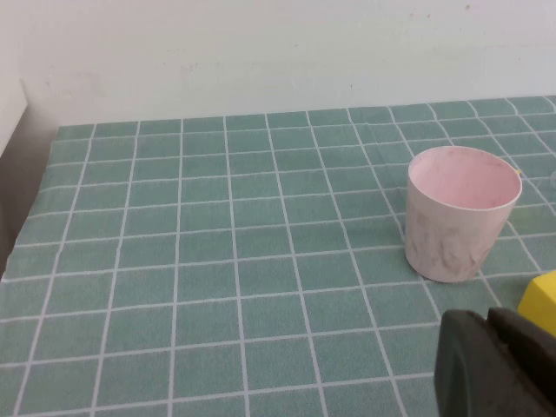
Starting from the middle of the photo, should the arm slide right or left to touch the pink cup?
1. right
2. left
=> 1. right
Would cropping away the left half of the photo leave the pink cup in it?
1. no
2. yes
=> 2. yes
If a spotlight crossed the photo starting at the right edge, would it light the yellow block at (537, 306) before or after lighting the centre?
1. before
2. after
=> 1. before
